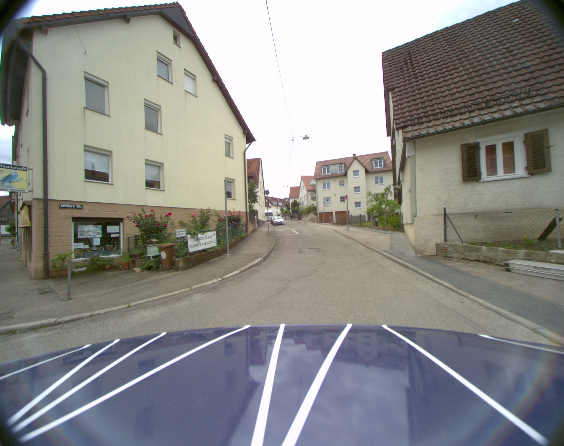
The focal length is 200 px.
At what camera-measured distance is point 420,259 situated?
6.27m

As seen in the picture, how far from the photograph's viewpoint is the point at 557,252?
4.32 m

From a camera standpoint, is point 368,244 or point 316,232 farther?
point 316,232

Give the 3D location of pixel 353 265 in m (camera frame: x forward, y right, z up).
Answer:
(6.36, 2.26, -1.30)

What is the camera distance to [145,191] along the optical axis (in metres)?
9.65

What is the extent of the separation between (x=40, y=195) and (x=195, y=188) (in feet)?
19.6

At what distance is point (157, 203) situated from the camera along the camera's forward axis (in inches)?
397

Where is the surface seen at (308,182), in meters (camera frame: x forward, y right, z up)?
(54.41, 6.98, 11.74)

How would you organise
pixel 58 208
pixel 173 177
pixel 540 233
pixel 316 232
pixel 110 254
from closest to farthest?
1. pixel 540 233
2. pixel 58 208
3. pixel 110 254
4. pixel 173 177
5. pixel 316 232

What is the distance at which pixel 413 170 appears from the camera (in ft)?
21.2

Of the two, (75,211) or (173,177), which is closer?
(75,211)

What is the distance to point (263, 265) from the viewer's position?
24.4 ft

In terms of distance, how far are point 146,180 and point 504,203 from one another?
13.9m

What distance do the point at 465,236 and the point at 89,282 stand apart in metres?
12.0

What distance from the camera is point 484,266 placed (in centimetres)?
499

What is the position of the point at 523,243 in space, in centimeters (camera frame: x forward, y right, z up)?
(514, 623, -47)

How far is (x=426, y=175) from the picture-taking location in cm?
631

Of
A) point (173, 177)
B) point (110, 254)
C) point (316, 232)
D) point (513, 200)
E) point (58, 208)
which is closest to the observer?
point (513, 200)

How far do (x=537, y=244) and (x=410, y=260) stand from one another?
278cm

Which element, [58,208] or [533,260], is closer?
[533,260]

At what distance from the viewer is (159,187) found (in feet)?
34.3

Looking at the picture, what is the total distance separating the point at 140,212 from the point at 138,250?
8.21 ft

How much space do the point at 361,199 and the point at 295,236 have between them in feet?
72.2
